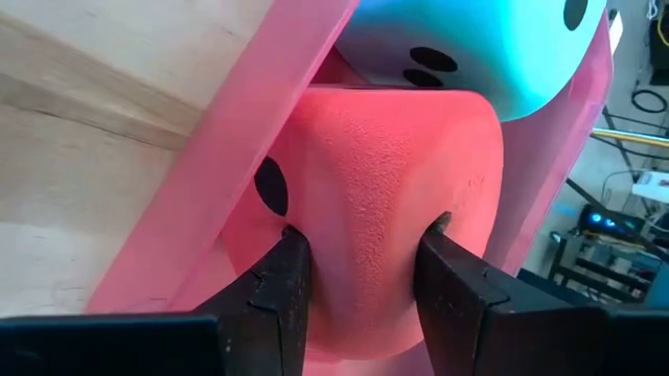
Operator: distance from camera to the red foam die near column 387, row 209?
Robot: The red foam die near column 387, row 209 appears at a camera distance of 7.9 centimetres.
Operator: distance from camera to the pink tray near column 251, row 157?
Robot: The pink tray near column 251, row 157 appears at a camera distance of 8.3 centimetres.
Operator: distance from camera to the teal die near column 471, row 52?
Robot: The teal die near column 471, row 52 appears at a camera distance of 10.4 centimetres.
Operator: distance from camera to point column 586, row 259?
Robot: Point column 586, row 259 appears at a camera distance of 289.8 centimetres.
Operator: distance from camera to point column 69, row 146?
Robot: Point column 69, row 146 appears at a camera distance of 10.8 centimetres.
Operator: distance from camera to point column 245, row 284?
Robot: Point column 245, row 284 appears at a camera distance of 6.8 centimetres.
